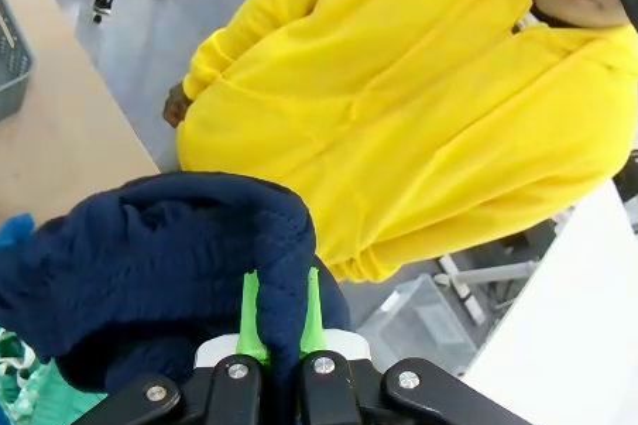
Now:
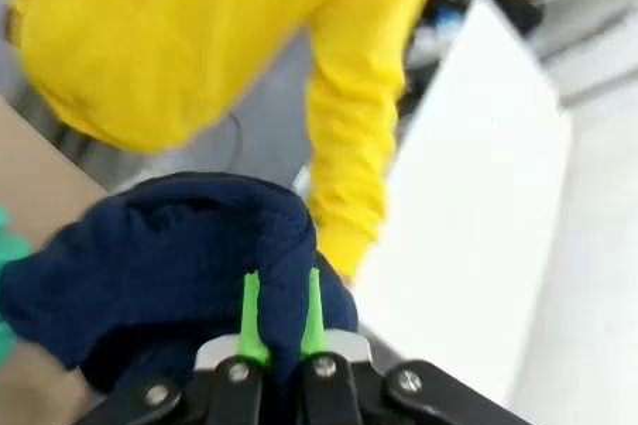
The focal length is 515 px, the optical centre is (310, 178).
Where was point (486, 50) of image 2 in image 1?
[599, 215]
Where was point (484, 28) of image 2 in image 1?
[601, 193]
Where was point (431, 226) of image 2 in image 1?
[519, 382]
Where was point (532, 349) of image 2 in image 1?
out of view
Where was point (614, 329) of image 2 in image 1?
out of view
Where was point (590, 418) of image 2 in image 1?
out of view
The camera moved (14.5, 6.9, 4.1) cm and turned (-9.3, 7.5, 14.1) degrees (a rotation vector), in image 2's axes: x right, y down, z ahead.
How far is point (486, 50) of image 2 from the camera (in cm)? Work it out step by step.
In image 1: (599, 215)
Lens distortion: too large to triangulate
Depth by eye ≈ 147.8 cm
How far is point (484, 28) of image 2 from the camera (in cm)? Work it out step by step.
In image 1: (601, 193)
Lens distortion: too large to triangulate
Depth by eye ≈ 151.5 cm
